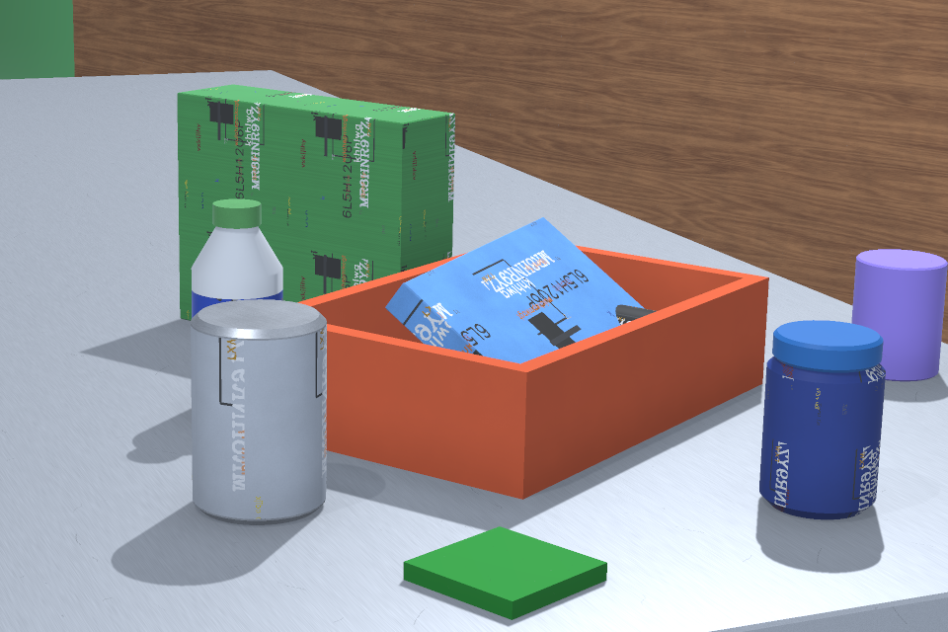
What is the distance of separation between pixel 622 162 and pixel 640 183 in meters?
0.075

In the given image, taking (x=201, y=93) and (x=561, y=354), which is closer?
(x=561, y=354)

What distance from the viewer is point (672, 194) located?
521.5 centimetres

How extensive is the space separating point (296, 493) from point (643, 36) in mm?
4194

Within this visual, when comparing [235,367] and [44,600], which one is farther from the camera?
[235,367]

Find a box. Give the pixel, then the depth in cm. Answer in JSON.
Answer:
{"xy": [317, 183], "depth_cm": 142.8}

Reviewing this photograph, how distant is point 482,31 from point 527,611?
4620mm

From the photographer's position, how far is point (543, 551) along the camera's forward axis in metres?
1.051

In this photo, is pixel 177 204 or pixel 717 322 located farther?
pixel 177 204

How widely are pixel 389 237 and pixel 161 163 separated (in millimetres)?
813

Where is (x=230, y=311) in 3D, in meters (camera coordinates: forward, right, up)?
(1.115, -0.133, 0.002)

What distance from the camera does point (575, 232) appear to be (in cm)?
186.6

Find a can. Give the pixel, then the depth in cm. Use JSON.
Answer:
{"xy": [259, 411], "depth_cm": 108.6}

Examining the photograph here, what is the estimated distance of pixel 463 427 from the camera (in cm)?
117.1

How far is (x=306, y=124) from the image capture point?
142.3 cm

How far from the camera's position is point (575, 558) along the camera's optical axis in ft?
3.421

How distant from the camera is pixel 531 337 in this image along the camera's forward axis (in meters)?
1.270

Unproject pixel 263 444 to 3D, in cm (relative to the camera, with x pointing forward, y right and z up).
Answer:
(109.1, -11.3, -6.9)

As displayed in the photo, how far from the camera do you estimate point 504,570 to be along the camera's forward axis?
1025 mm
